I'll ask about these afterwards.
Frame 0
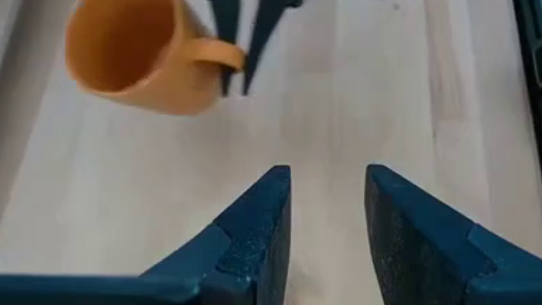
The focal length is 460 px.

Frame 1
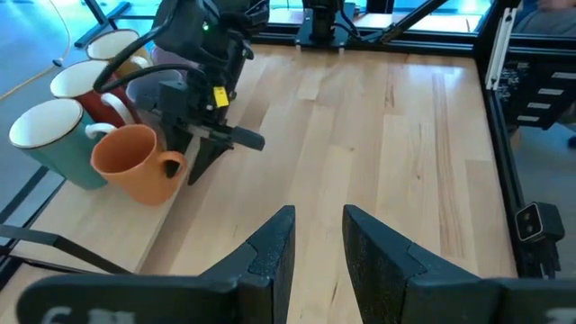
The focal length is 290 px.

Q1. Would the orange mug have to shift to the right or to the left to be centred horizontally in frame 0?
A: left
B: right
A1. B

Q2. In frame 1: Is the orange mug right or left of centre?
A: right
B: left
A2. B

